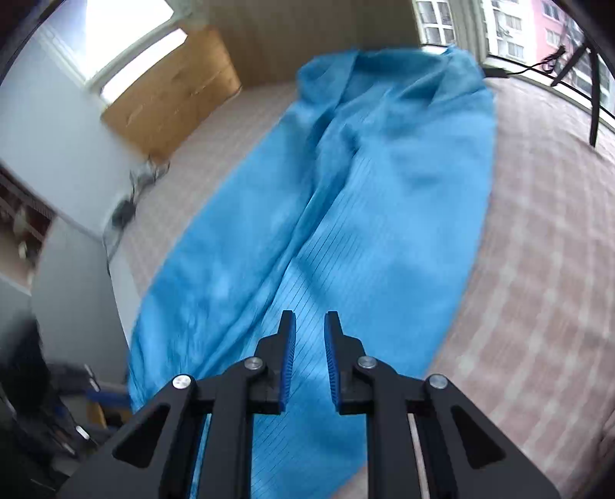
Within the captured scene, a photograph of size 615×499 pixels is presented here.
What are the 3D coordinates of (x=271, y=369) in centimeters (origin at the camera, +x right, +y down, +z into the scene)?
(-1.4, 4.2, 8.0)

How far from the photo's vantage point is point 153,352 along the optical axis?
0.237m

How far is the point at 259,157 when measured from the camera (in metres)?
0.319

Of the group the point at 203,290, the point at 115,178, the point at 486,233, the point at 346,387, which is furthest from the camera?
the point at 115,178

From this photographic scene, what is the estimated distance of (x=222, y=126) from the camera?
498 millimetres

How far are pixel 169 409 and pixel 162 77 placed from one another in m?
0.794

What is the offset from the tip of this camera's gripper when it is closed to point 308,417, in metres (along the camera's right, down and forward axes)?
(-0.001, 0.085, 0.018)

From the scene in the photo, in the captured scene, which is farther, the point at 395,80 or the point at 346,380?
the point at 395,80

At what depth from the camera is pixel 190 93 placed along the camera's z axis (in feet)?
1.740

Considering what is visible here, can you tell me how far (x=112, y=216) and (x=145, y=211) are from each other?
0.144m

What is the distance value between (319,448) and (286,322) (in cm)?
11.5

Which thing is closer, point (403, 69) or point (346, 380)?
point (346, 380)

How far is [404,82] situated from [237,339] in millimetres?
392

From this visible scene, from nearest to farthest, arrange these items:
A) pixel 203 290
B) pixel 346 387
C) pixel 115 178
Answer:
pixel 346 387, pixel 203 290, pixel 115 178

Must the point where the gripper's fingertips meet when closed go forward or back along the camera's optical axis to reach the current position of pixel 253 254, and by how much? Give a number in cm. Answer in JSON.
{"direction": "forward", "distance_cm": 10.9}

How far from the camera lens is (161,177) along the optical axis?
521mm

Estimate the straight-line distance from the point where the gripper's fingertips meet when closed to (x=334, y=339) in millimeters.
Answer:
37

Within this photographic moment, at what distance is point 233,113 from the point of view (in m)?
0.523

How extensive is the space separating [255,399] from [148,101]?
0.767m

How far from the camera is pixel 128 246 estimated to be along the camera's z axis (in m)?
0.427

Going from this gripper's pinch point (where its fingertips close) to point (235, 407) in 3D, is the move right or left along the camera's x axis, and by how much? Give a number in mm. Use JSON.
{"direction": "left", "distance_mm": 23}

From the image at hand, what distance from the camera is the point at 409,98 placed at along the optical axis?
23.8 cm

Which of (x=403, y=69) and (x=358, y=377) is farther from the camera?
(x=403, y=69)

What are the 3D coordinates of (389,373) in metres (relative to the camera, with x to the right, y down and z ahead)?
(0.027, 0.039, 0.068)

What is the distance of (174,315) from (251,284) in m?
0.128

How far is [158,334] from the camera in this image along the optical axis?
0.248 m

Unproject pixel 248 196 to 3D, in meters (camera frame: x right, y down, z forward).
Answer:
(-0.075, -0.075, 0.289)
